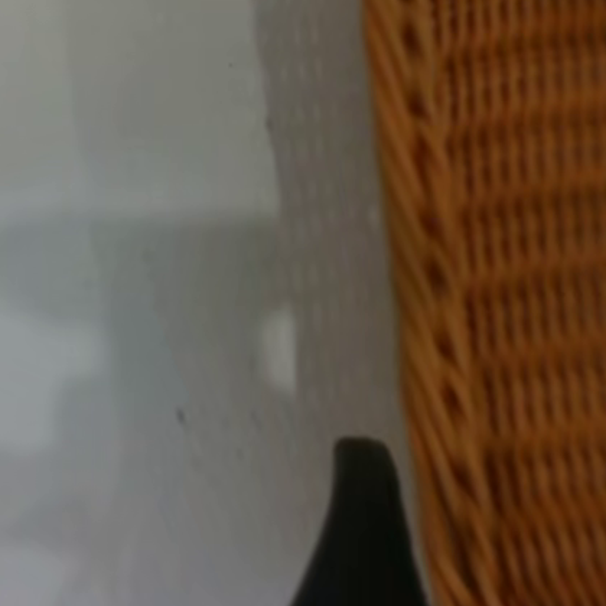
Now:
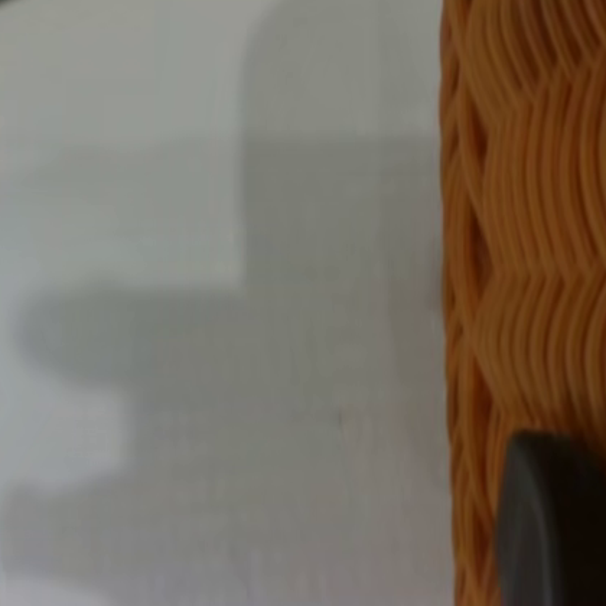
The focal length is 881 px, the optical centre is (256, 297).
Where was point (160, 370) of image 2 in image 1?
[99, 47]
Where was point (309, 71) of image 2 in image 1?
out of view
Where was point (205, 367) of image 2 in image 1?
[147, 49]
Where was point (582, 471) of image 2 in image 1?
on the gripper
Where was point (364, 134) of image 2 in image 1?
out of view
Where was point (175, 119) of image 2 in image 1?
out of view
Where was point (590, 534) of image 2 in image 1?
on the gripper
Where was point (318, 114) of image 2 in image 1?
out of view
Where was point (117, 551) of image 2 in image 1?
[41, 230]
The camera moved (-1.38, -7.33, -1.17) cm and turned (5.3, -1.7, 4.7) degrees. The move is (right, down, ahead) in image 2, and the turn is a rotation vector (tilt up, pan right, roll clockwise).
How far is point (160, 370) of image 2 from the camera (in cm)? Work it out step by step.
Same point in image 1: (99, 47)
Lens distortion: small
Corrected for the turn = (99, 47) rotated by (-5.3, 1.7, -4.7) degrees = (113, 146)
Disparity in y = 146 - 370 = -224 px
Pixels from centre = 146 - 297 = -151 px
Depth = (focal length × move down - pixels from centre × move ahead) / disparity = (881 × (-7.33) - (-151) × (-1.17)) / (-224) = (-6457.73 - 176.67) / (-224) = -6634.4 / (-224) = 29.6 cm
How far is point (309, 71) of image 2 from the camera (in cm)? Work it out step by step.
Same point in image 1: out of view, so can't triangulate
Depth by eye ≈ 31.6 cm
